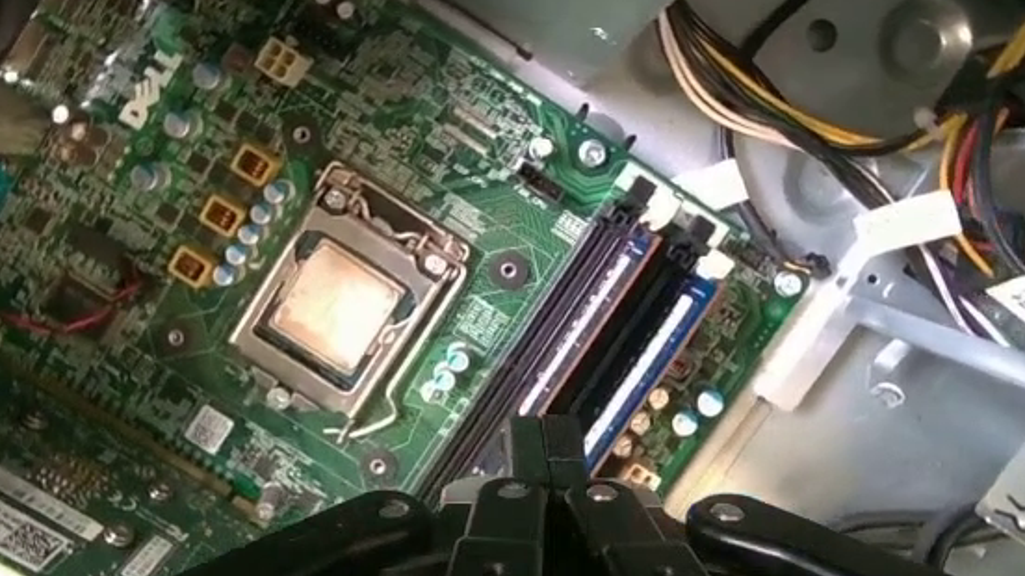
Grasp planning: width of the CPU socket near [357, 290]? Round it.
0.05 m, roughly.
